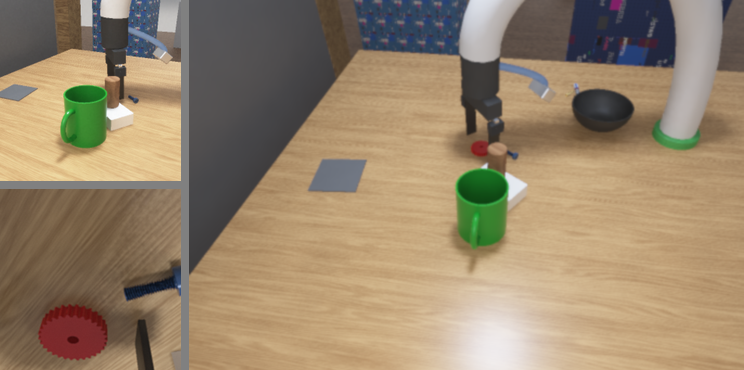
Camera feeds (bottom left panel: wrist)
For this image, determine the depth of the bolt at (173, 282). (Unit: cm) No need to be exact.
11 cm.

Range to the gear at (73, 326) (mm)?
135 mm.

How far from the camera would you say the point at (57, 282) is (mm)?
129 mm.

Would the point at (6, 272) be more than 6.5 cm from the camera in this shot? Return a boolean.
True

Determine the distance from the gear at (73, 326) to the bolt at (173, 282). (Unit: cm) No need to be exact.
6 cm.

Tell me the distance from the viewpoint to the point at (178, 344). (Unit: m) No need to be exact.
0.15 m.

